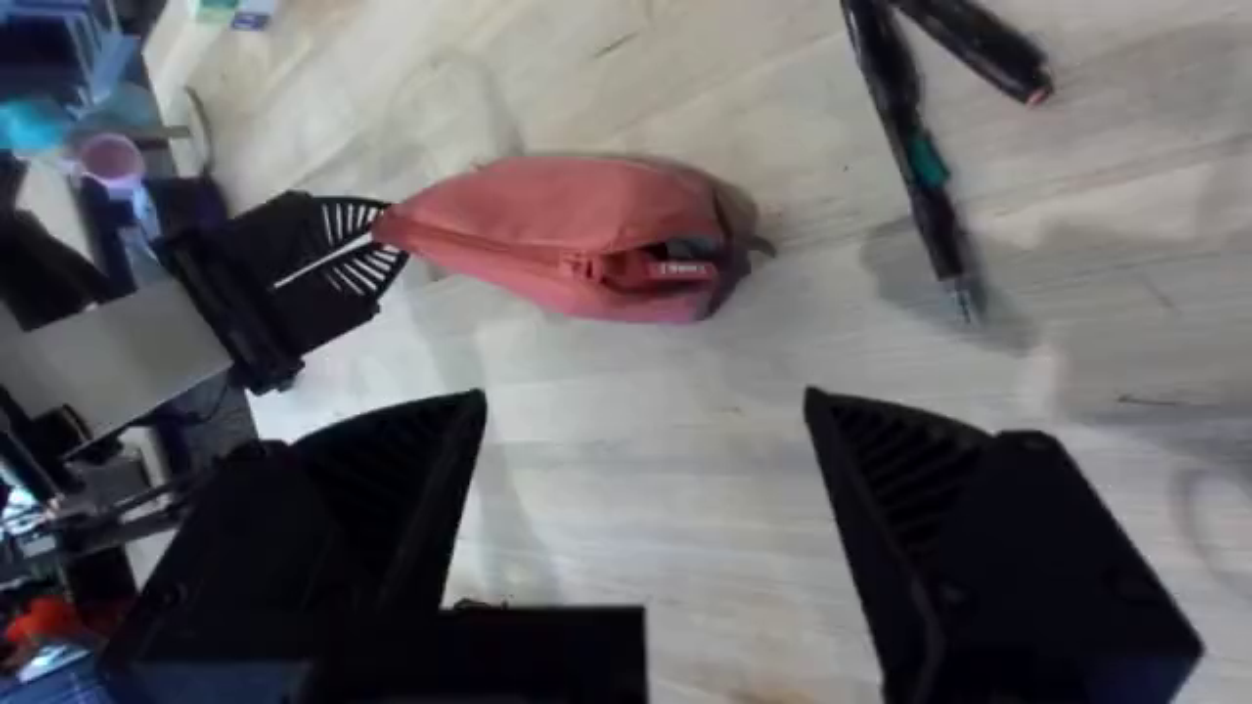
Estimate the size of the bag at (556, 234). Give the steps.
Physical span ~ 21.2 cm
Edges: (376, 222), (739, 248)
Span in pixels = sqrt((739 - 376)**2 + (248 - 222)**2) = 364 px
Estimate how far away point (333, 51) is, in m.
0.599
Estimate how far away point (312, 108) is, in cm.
65.0
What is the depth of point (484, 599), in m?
0.650
